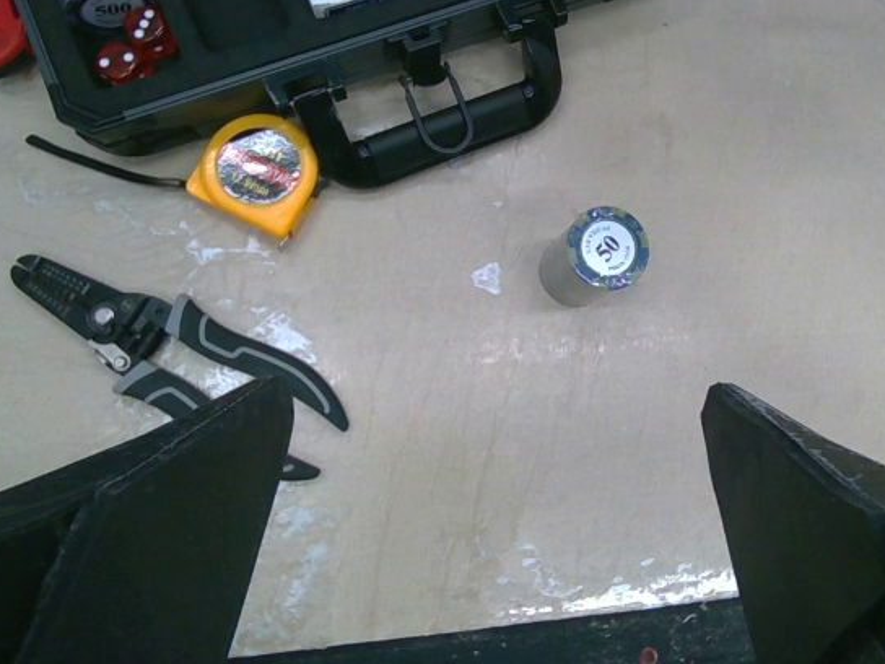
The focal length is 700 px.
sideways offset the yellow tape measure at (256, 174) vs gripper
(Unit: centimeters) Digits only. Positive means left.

+13.0

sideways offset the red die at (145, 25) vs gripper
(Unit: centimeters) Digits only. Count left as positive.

+17.3

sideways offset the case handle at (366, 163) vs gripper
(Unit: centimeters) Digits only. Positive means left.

+7.7

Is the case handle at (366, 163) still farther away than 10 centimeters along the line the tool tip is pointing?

yes

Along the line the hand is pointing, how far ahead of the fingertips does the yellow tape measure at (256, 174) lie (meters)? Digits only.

0.191

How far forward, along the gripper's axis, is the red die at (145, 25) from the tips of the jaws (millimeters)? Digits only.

223

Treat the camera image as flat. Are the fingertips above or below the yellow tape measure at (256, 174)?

below

